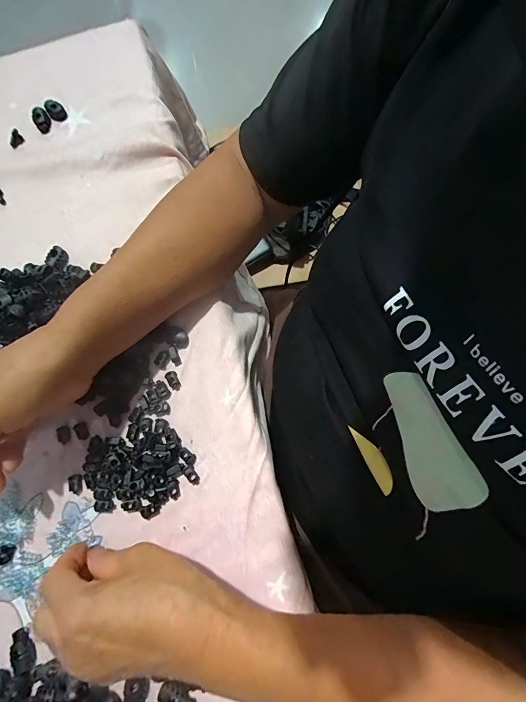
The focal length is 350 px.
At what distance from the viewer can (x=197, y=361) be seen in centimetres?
32.6

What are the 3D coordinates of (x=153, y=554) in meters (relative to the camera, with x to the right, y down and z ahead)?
(-0.076, 0.141, 0.244)

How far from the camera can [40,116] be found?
1.263ft

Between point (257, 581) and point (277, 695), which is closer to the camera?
point (277, 695)

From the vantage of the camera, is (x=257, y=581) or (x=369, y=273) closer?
(x=369, y=273)

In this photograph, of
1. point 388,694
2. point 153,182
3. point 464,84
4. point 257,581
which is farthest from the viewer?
point 153,182

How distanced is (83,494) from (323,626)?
21.7 cm

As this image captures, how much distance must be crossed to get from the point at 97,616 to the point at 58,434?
16.2 centimetres

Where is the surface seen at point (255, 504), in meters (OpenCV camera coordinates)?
(-0.007, 0.130, 0.298)

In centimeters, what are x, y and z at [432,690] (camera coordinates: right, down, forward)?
(9.6, 19.3, 20.0)

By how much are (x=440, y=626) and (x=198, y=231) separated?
13.47 inches

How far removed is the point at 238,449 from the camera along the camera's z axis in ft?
1.017

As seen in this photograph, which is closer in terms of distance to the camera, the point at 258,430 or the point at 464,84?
the point at 464,84

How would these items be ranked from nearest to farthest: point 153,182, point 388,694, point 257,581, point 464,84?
1. point 464,84
2. point 388,694
3. point 257,581
4. point 153,182

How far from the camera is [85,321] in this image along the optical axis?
255mm

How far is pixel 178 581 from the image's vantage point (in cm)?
22.5

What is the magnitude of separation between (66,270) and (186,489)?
0.242 m

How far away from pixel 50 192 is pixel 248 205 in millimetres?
218

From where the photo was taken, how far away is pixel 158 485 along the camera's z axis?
0.302m

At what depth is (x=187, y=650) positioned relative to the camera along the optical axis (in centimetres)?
20.8

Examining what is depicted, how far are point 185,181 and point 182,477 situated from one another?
0.847 ft

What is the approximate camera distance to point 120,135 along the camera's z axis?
0.372m

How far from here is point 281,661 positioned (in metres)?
0.204
